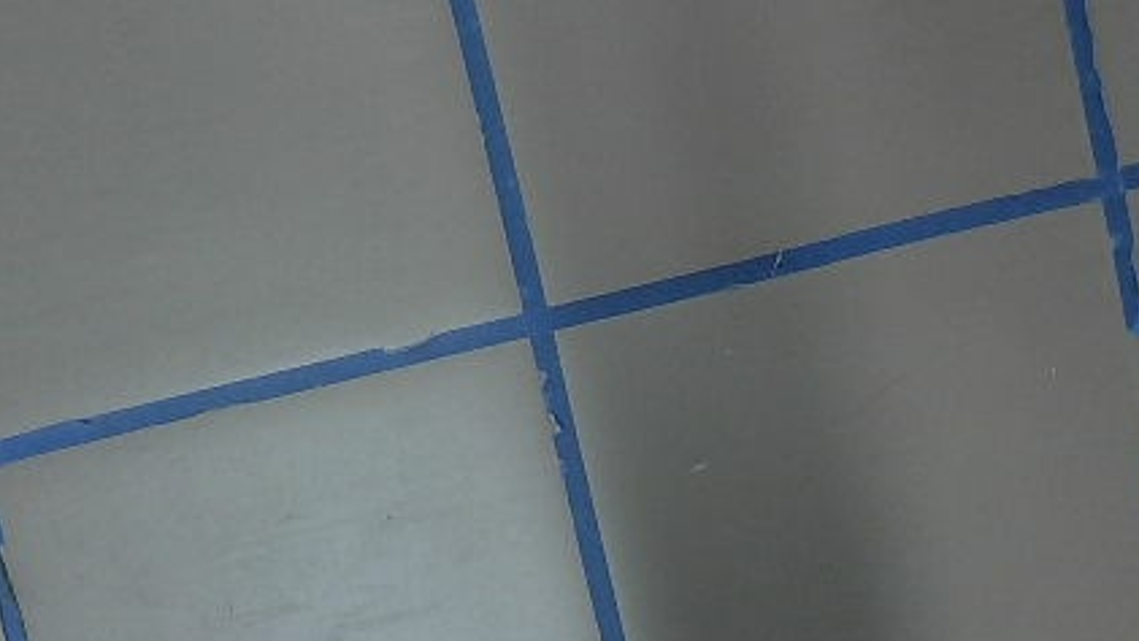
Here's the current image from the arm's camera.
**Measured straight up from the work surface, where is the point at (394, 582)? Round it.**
approximately 0 cm

